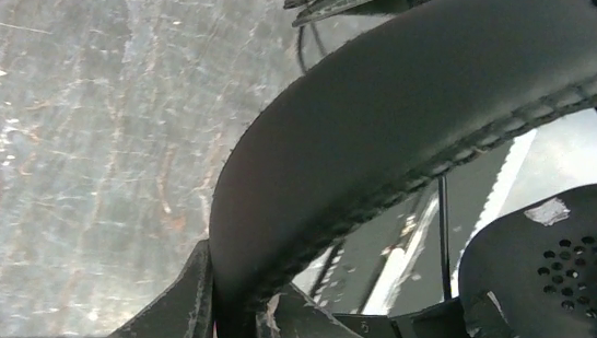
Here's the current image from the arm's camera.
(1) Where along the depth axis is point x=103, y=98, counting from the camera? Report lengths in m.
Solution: 0.398 m
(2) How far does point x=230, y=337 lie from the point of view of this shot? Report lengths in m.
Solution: 0.094 m
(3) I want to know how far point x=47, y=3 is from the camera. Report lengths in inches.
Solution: 15.4 in
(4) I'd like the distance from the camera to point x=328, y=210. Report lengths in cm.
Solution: 7.7 cm
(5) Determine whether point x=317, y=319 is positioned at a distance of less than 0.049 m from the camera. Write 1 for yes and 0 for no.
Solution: 0
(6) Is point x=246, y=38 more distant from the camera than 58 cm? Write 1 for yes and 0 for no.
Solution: 0
